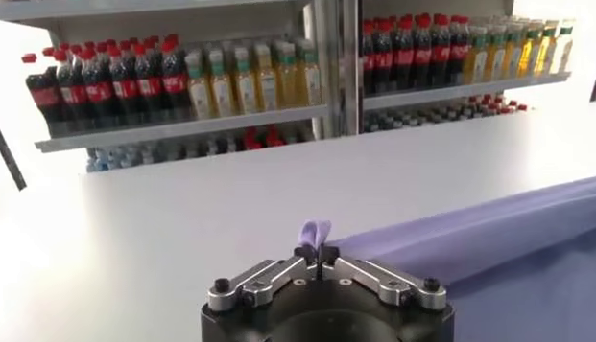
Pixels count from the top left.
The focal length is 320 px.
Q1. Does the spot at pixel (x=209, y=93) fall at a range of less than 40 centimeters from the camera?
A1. no

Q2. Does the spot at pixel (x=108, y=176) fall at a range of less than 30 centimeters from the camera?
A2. no

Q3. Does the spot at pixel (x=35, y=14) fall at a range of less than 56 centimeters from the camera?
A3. no

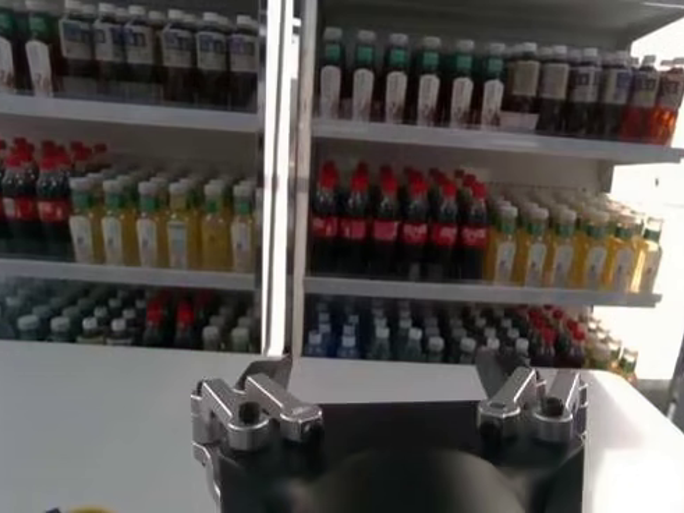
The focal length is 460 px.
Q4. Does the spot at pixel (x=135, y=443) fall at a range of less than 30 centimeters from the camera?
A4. no

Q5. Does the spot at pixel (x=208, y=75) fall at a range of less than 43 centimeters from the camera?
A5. no

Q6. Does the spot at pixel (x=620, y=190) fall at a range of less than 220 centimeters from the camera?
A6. yes

